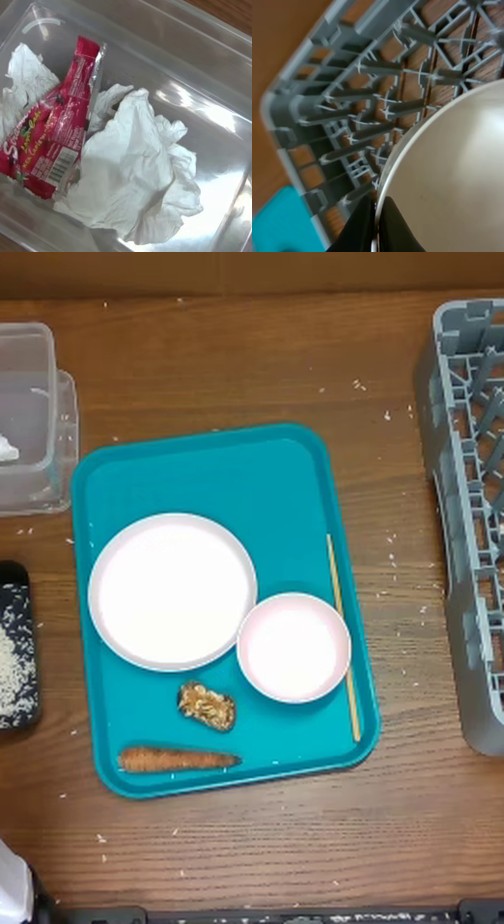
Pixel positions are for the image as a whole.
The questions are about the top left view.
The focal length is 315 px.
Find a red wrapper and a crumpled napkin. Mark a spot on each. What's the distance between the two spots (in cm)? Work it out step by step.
Red wrapper: pixel (48, 127), depth ≈ 26.7 cm
Crumpled napkin: pixel (133, 170), depth ≈ 26.5 cm
Difference in the image plane ≈ 8.1 cm
Depth difference = 26.7 - 26.5 = 0.2 cm
Distance = sqrt(difference in the image plane^2 + depth difference^2) = sqrt(8.1^2 + 0.2^2) = 8.1 cm
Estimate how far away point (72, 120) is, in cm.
26.6
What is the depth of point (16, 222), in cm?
27.8
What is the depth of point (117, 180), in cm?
26.8
